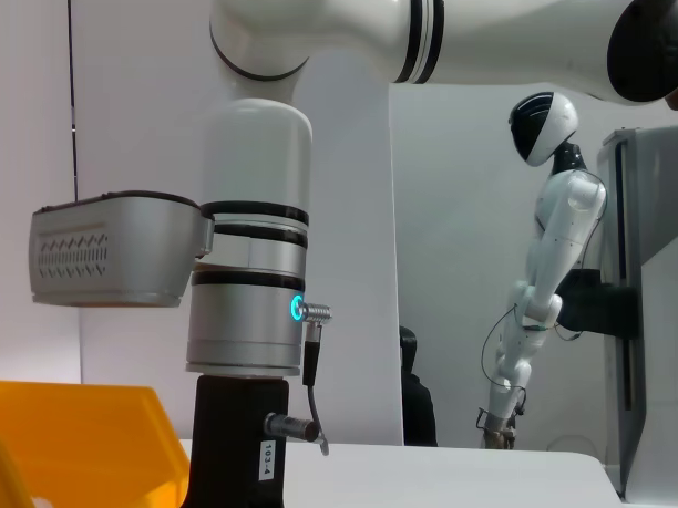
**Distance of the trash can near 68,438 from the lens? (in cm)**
Maybe 50.8 centimetres.

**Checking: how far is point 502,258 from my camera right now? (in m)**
2.585 metres from the camera.

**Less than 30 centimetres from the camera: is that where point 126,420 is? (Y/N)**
N.

